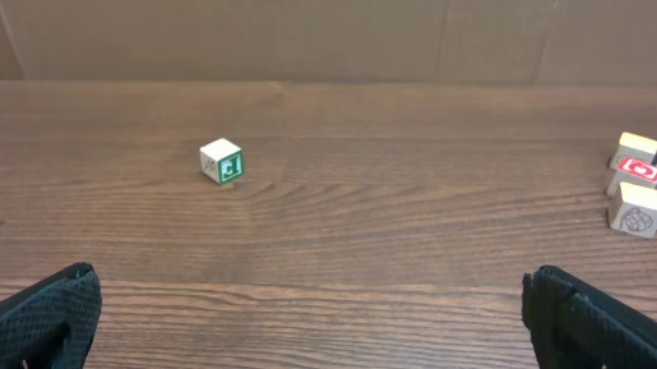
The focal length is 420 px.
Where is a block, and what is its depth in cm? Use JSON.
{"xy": [222, 160], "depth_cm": 38.7}
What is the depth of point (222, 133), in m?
0.479
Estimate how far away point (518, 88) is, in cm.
59.1
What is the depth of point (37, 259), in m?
0.315
